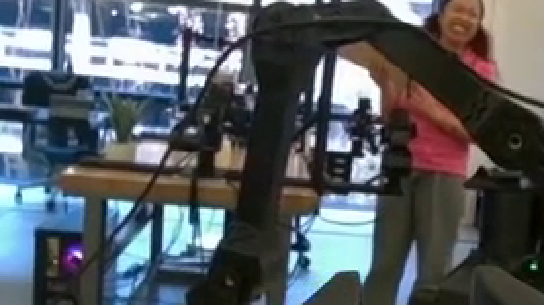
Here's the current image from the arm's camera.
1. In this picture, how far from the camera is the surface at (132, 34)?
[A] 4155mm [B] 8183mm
[A] 4155mm
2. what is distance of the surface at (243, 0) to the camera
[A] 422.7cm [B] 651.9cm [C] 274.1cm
[A] 422.7cm
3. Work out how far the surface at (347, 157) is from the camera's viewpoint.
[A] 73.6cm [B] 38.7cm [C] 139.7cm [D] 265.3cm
[D] 265.3cm
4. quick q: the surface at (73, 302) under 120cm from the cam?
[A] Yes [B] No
[B] No
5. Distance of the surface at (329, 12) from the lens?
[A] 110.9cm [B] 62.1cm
[B] 62.1cm
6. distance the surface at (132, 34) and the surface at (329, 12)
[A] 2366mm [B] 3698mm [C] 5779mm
[B] 3698mm
